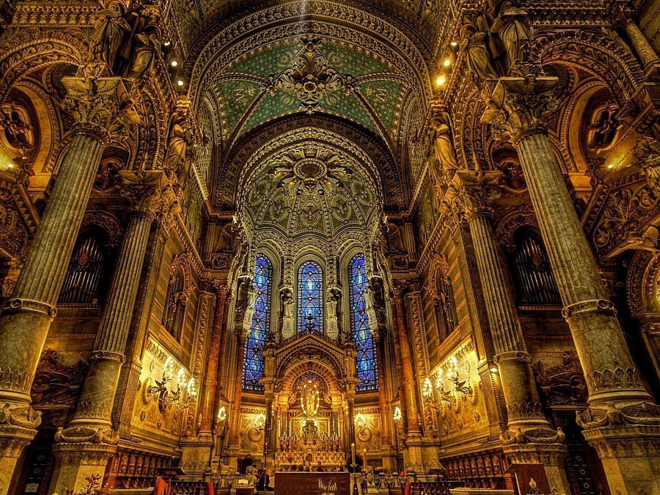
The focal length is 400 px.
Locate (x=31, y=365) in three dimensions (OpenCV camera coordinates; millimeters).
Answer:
(-4955, 1965, 6452)

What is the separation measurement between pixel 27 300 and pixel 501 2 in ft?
41.6

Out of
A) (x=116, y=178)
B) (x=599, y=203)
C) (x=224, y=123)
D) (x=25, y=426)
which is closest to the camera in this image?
(x=25, y=426)

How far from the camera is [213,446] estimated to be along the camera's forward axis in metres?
15.8

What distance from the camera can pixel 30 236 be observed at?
12.1 m

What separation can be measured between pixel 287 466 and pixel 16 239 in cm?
1639

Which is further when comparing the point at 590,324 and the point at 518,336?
the point at 518,336

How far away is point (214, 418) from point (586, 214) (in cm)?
1583

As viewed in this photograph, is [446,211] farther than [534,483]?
Yes

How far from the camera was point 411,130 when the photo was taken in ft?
67.5

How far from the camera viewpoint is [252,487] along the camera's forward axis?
46.6ft

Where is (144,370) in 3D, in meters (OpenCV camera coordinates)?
(-5.47, 3.62, 11.60)

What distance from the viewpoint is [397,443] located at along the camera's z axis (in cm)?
2068

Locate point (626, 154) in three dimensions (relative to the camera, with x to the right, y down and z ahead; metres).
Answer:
(8.41, -2.64, 11.93)

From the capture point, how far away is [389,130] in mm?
21875

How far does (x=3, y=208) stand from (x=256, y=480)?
47.9 feet

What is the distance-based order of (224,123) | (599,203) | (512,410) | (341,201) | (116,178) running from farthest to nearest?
1. (341,201)
2. (224,123)
3. (116,178)
4. (599,203)
5. (512,410)

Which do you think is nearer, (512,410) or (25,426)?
(25,426)

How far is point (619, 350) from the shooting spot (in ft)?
21.4

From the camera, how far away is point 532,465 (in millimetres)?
6470

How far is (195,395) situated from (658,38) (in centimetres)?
1832

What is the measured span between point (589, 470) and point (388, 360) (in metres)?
13.3

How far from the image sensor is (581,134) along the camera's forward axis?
13.5 m
